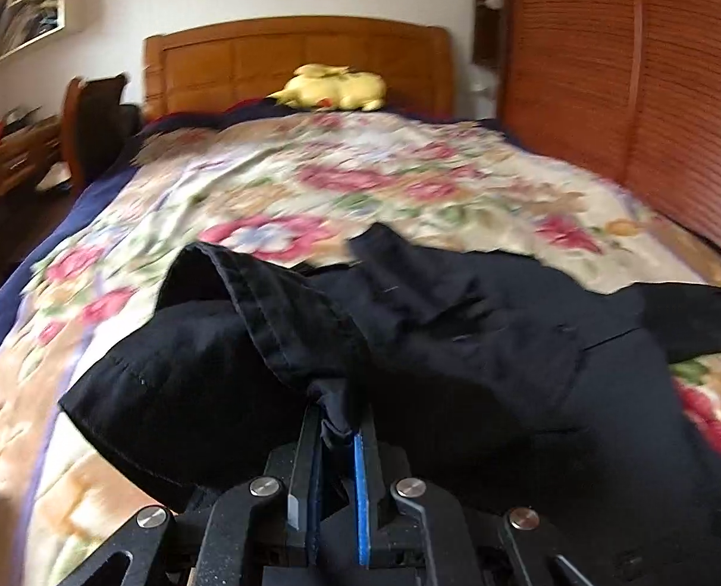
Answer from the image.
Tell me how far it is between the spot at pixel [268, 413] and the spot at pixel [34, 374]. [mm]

341 mm

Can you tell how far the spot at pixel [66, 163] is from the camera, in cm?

72.1 cm

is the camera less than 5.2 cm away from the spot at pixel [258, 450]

no

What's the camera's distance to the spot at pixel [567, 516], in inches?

7.2 in

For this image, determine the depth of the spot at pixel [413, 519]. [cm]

6.7 cm

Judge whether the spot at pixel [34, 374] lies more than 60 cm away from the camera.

no

